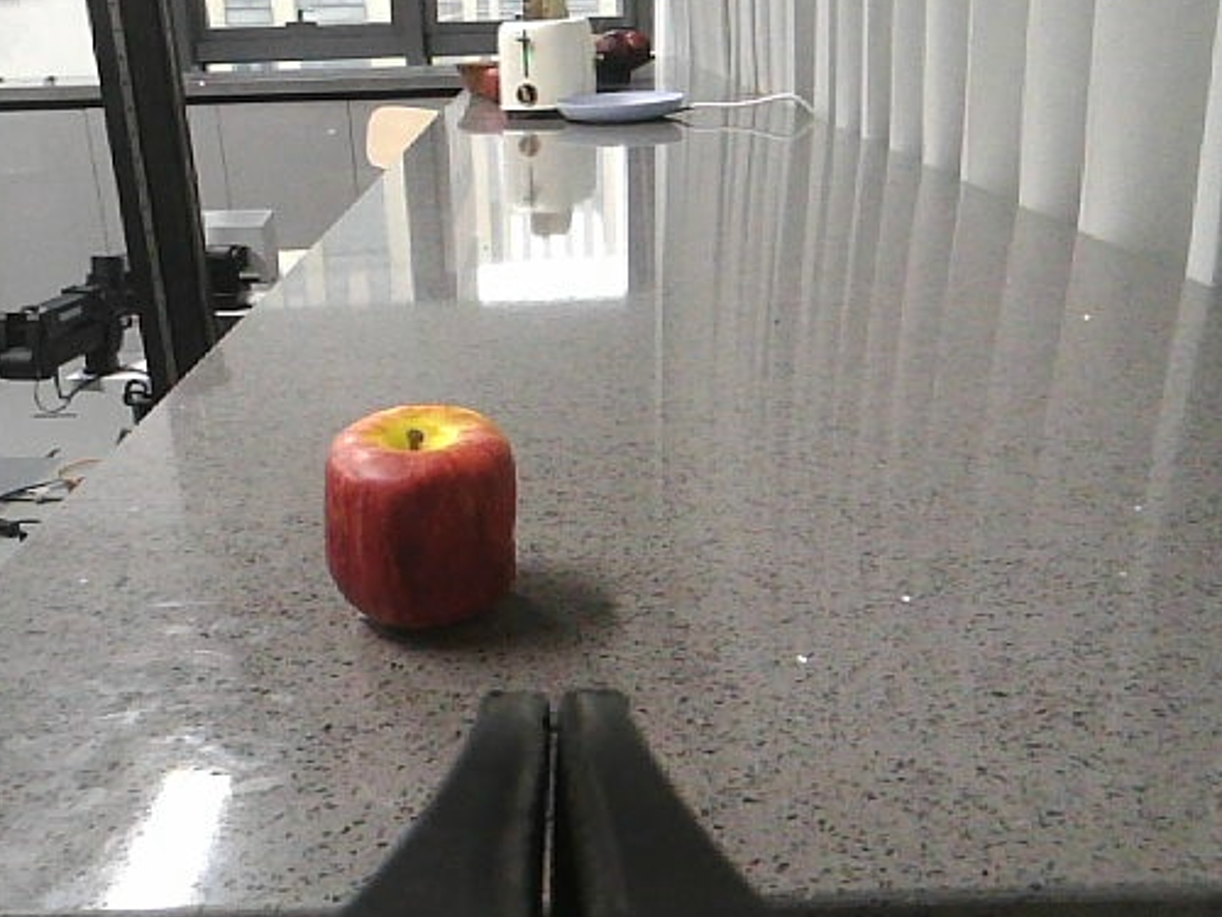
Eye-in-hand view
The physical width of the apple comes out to 6.2 cm.
